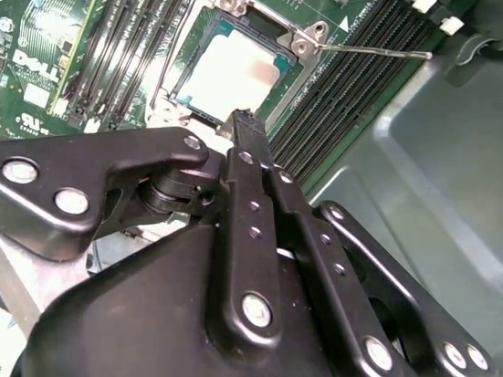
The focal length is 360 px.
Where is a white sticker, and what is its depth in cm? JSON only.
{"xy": [36, 96], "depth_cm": 21.4}
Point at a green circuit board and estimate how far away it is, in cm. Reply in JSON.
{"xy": [30, 50], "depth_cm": 20.0}
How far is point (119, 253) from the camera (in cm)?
28.6
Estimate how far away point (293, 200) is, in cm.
11.7
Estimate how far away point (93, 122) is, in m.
0.205
